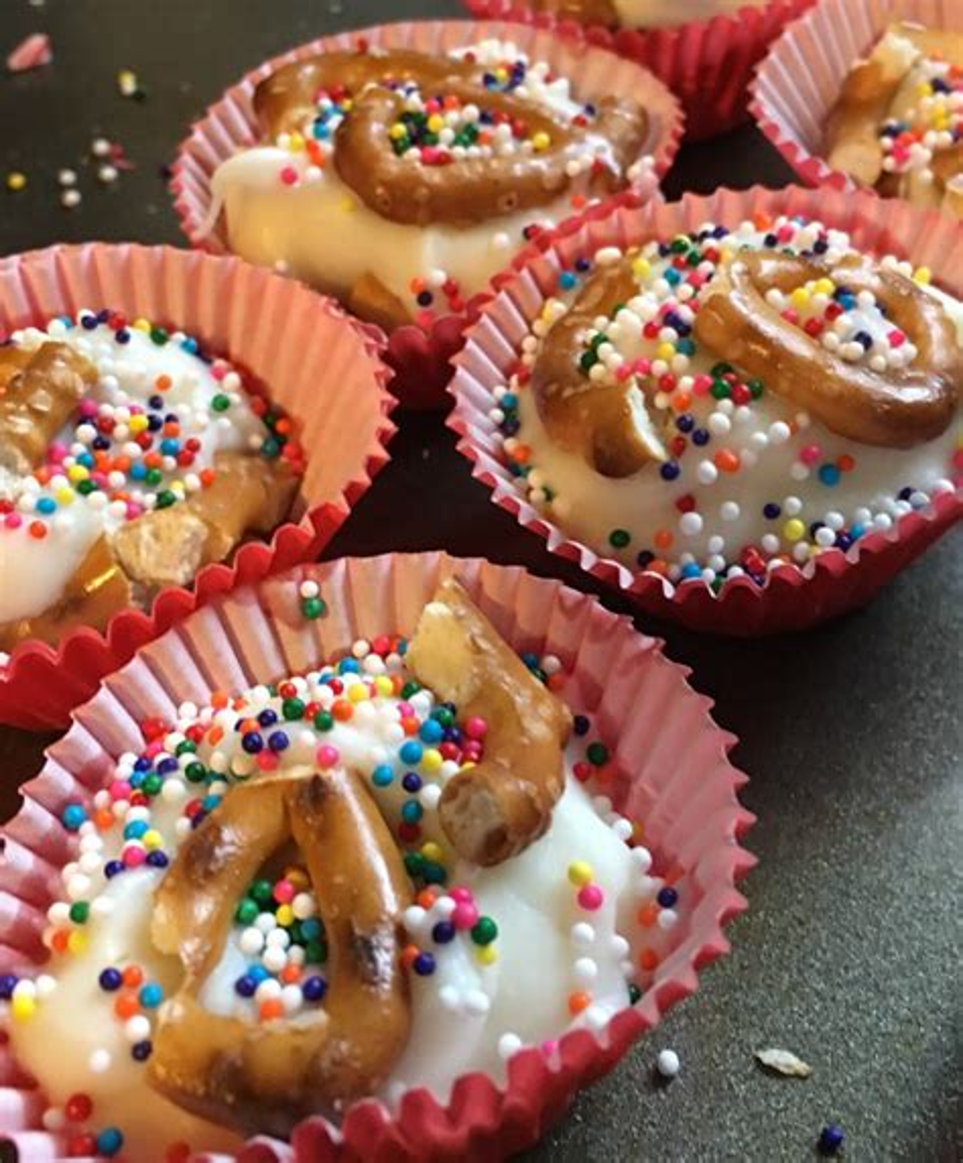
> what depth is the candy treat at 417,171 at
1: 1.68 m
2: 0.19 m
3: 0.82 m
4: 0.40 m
2
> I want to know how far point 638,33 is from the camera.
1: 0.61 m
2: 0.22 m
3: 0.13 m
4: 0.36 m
2
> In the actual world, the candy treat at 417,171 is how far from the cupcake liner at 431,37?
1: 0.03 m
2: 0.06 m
1
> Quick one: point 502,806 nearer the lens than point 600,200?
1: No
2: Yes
2
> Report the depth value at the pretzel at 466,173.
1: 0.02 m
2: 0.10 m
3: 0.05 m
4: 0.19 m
4
